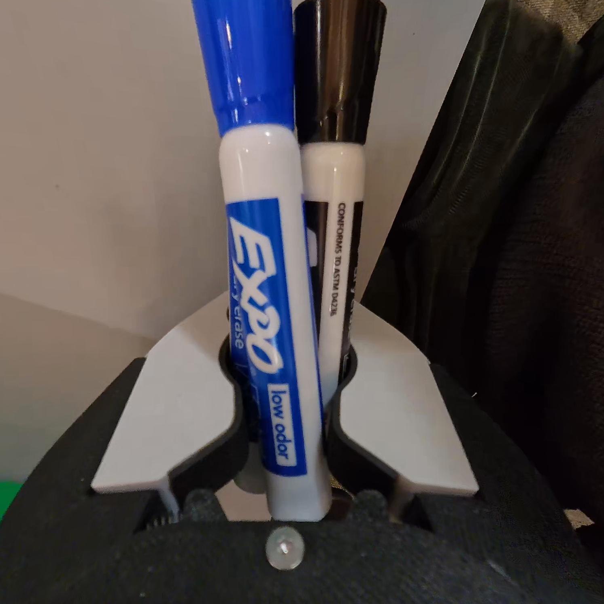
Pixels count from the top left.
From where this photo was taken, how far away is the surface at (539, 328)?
~237 mm
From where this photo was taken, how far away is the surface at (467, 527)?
~54 mm
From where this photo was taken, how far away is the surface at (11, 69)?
~132 mm
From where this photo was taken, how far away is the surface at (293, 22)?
~71 mm
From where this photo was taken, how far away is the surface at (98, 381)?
~157 mm
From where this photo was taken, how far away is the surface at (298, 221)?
~69 mm
